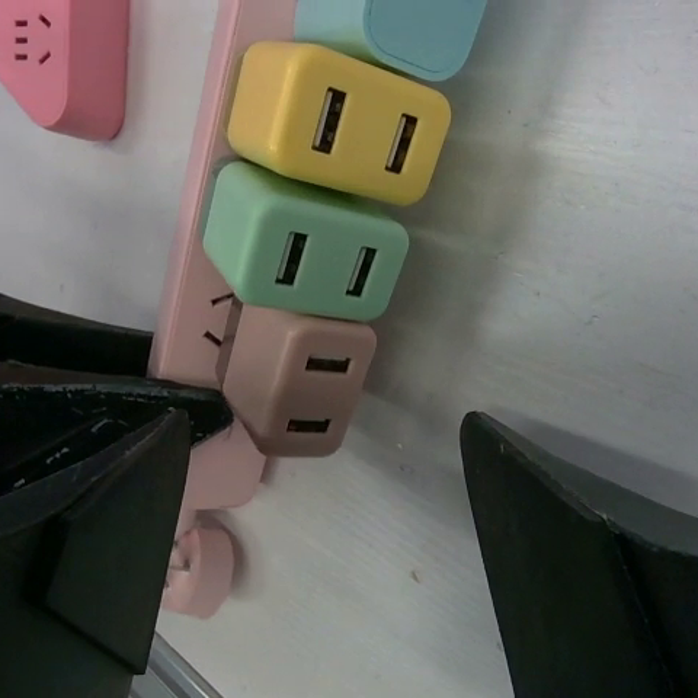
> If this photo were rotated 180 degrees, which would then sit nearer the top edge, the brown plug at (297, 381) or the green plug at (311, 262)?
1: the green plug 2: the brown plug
2
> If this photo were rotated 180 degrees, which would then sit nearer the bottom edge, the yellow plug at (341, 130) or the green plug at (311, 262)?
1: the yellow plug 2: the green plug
1
